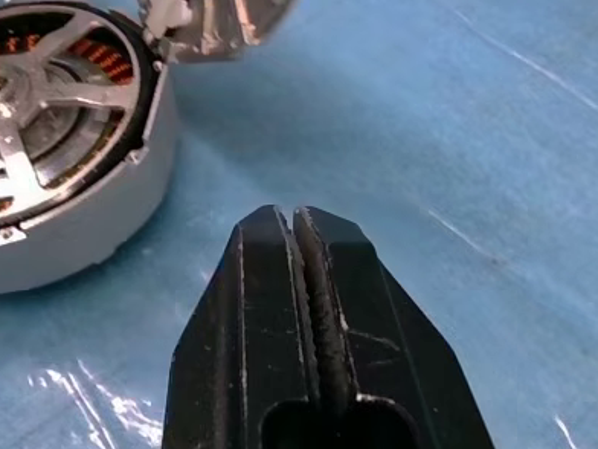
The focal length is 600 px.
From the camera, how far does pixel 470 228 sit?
177 millimetres

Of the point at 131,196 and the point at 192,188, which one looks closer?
the point at 131,196

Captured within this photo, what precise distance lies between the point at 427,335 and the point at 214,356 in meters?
0.025

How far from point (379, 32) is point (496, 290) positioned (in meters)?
0.108

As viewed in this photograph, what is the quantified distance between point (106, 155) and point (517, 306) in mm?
110

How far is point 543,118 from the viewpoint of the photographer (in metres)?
0.201

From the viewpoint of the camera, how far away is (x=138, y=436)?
0.141m

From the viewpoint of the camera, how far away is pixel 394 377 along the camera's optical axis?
66 millimetres

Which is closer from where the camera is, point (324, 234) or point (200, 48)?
point (324, 234)

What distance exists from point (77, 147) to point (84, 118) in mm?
10

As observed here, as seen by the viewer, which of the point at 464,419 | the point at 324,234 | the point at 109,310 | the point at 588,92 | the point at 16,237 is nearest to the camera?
the point at 464,419

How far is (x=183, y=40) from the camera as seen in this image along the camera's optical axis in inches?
6.05

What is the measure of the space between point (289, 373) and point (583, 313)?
123 millimetres

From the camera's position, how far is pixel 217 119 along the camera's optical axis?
19.8 cm

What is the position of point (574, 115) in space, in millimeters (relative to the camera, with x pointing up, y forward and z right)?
(35, 203, 87)

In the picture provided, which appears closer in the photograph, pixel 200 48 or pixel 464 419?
pixel 464 419

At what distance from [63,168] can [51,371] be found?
5.2cm

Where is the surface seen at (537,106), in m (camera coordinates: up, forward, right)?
(0.039, 0.205, 0.077)

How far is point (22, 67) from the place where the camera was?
0.522 ft

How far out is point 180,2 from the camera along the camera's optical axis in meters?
0.152

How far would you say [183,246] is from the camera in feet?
0.557

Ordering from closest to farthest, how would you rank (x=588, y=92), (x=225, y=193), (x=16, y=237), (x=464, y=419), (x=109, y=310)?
1. (x=464, y=419)
2. (x=16, y=237)
3. (x=109, y=310)
4. (x=225, y=193)
5. (x=588, y=92)

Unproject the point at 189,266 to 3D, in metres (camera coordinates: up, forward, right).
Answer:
(-0.012, 0.166, -0.030)
